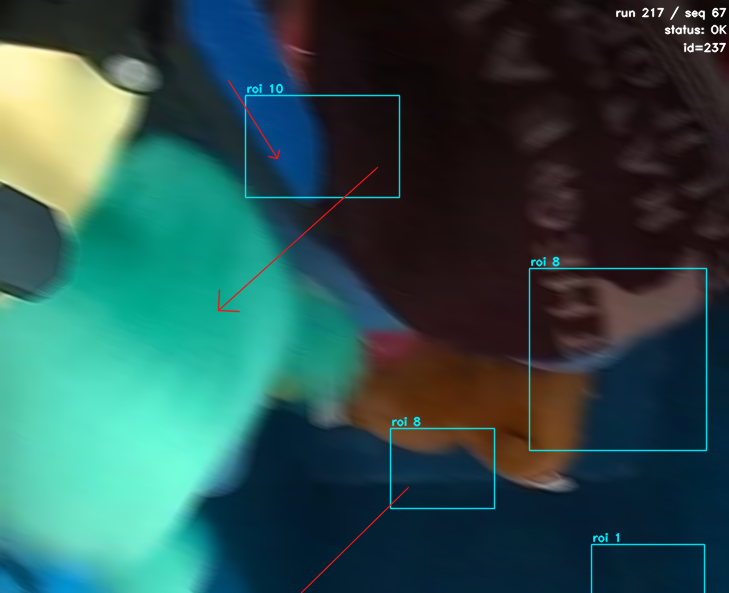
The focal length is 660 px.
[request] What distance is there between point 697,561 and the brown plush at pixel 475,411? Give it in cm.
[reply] A string stretched from point 697,561 to the brown plush at pixel 475,411 would measure 20.4 cm.
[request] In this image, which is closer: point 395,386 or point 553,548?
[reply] When point 395,386 and point 553,548 are compared by distance to the camera, the closer is point 395,386.
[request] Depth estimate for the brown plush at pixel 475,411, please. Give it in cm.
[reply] From where the picture was taken, the brown plush at pixel 475,411 is about 40.6 cm away.
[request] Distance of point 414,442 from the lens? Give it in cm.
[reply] The distance between the lens and point 414,442 is 44.6 cm.
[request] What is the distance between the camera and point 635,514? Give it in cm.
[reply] The distance from the camera to point 635,514 is 53.8 cm.
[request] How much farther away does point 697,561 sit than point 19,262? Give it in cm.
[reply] With point 19,262 set to zero depth, point 697,561 sits at 28.9 cm.
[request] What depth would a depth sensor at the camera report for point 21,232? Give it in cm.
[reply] From the lens, point 21,232 is about 11.5 cm away.
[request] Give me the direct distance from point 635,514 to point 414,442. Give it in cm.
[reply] The estimated distance from point 414,442 to point 635,514 is 24.8 cm.
